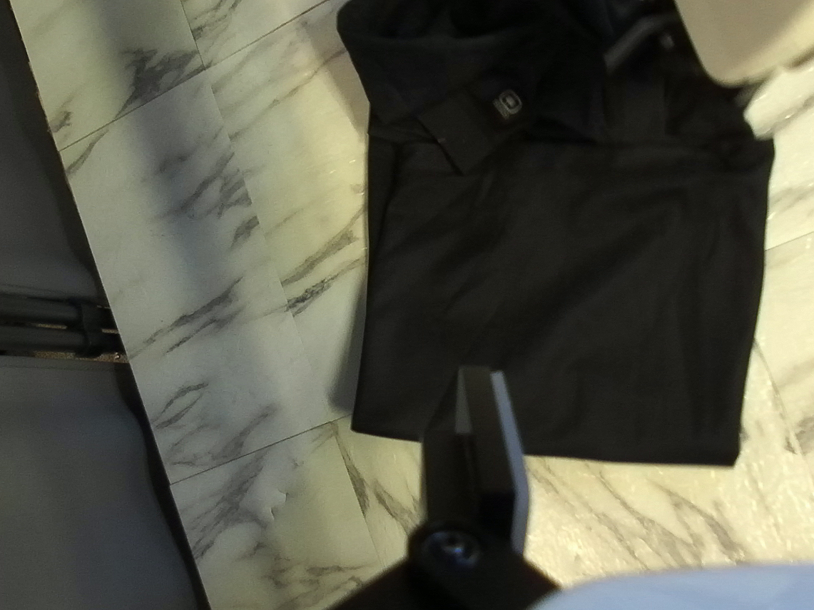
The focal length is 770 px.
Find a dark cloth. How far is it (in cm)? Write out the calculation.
Pixel: (569, 175)
Opposite edges: (369, 232), (763, 232)
Apparent size = 763 − 369 = 394 px
Physical size ≈ 27.1 cm
Depth = focal length × physical size / apparent size = 770 × 27.1 / 394 = 53.0 cm
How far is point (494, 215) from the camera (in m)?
0.55
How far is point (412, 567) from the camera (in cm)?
10.0
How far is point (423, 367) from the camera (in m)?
0.55
